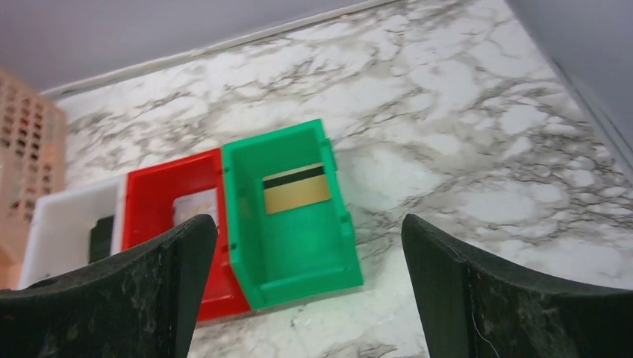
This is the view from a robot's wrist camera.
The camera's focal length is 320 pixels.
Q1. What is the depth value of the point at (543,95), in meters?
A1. 0.416 meters

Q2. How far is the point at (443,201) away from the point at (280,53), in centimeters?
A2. 35.3 centimeters

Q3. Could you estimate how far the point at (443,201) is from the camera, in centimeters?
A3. 38.1 centimeters

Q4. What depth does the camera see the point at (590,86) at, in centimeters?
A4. 40.9 centimeters

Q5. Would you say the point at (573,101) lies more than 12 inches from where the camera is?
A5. yes

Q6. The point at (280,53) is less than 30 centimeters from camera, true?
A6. no

